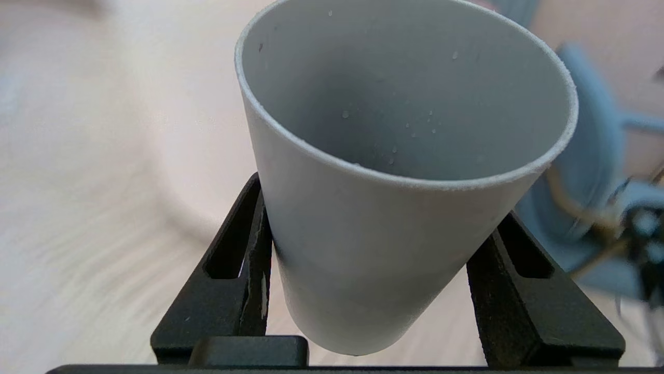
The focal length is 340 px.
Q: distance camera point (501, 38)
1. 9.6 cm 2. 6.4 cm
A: 1. 9.6 cm
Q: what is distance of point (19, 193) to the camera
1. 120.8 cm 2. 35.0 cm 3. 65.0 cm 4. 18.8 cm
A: 2. 35.0 cm
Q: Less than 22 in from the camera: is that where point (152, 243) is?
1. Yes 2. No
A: 1. Yes
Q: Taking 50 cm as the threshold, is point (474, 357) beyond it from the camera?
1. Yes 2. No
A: 2. No
